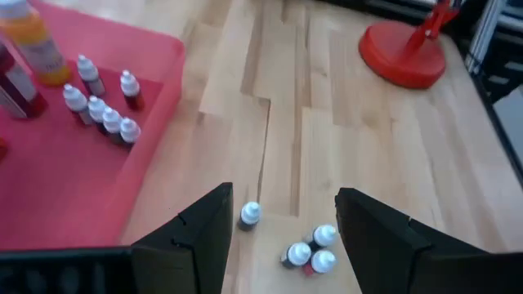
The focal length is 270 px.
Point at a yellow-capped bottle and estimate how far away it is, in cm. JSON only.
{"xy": [22, 25], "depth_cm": 24.0}
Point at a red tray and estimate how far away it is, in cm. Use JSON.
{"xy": [71, 175], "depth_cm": 25.5}
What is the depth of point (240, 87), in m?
0.357
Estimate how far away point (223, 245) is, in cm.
8.9
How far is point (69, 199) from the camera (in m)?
0.244
